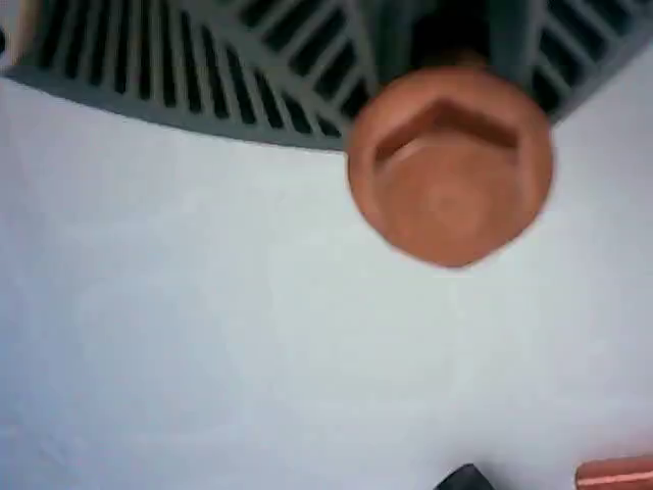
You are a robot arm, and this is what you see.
<question>distance camera the spot at pixel (305, 371)</question>
<answer>Maybe 22.9 centimetres.</answer>
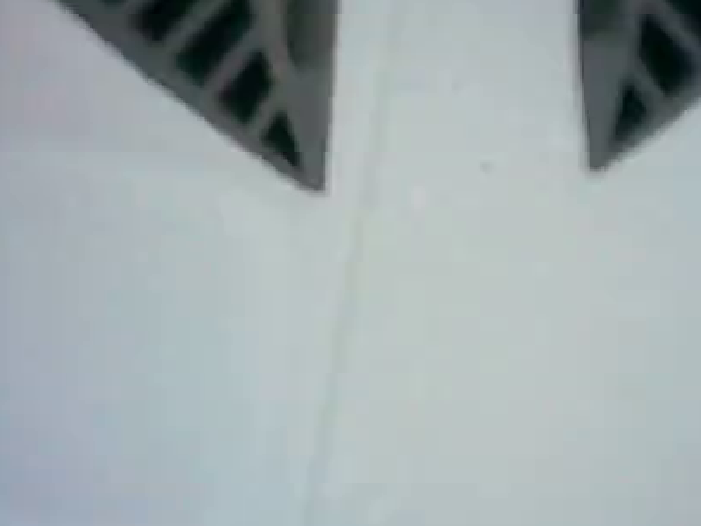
<question>distance camera the spot at pixel (365, 161)</question>
<answer>Maybe 23.7 centimetres.</answer>
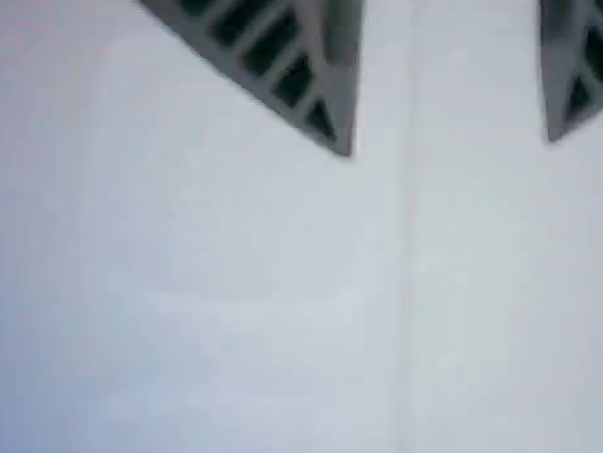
<question>distance camera the spot at pixel (268, 394)</question>
<answer>Maybe 23.6 centimetres.</answer>
